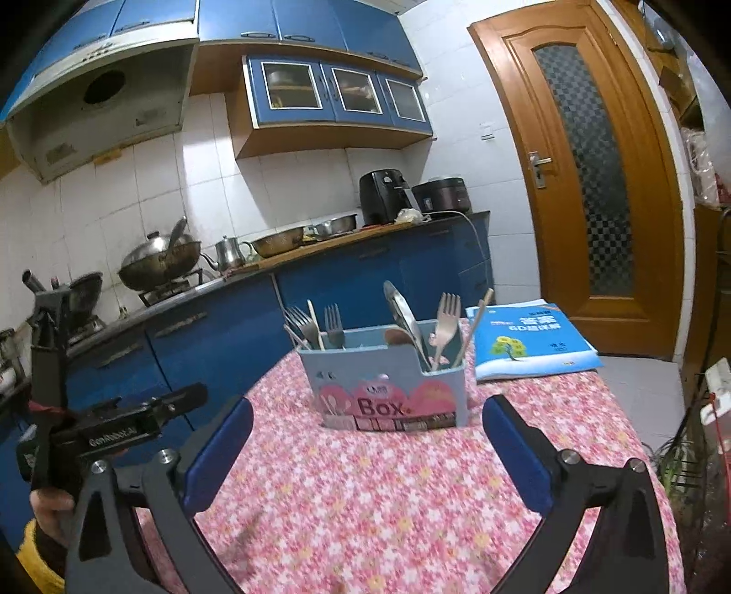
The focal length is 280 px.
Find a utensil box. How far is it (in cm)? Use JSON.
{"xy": [369, 384], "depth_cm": 30.0}
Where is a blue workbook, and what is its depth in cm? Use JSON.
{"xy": [519, 339], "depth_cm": 41.6}
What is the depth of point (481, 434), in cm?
26.5
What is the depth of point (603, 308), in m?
1.02
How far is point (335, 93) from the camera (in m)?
0.97
